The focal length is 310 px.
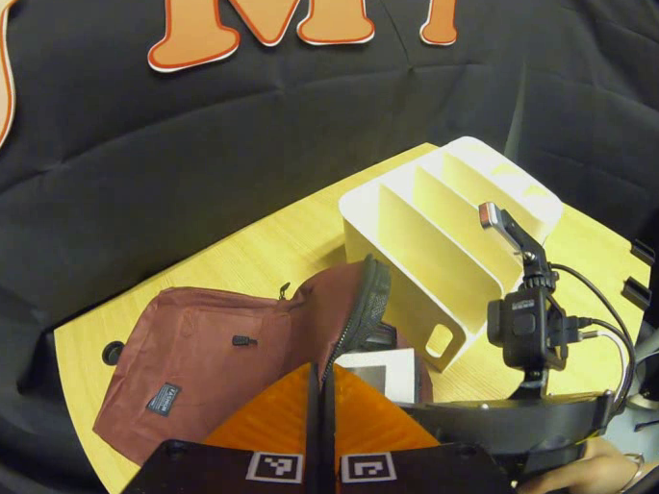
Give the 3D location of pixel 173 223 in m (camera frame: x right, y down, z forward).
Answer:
(-0.258, -0.045, 0.463)

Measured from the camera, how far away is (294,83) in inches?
16.31

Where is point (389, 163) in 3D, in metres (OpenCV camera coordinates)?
(0.145, -0.226, 0.703)

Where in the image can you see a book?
(384, 373)

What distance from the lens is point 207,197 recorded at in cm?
47.4

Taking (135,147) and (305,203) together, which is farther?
(305,203)

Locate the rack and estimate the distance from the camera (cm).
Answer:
[440, 241], 38.8 cm

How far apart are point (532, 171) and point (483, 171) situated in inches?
35.35

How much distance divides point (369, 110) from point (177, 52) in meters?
0.38

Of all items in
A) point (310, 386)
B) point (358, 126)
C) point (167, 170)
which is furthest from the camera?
point (358, 126)

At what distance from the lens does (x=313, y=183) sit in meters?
0.61

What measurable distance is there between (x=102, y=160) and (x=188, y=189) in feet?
0.50

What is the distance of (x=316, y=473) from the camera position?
6.3 centimetres

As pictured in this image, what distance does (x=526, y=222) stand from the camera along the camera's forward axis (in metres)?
0.41

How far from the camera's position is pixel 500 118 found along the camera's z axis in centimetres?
86.1

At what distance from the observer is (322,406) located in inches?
4.23

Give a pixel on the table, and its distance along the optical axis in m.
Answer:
(239,260), 0.528 m

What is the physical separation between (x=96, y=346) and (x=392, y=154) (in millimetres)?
766

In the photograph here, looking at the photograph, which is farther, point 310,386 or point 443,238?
point 443,238

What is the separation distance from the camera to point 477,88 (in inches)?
25.88
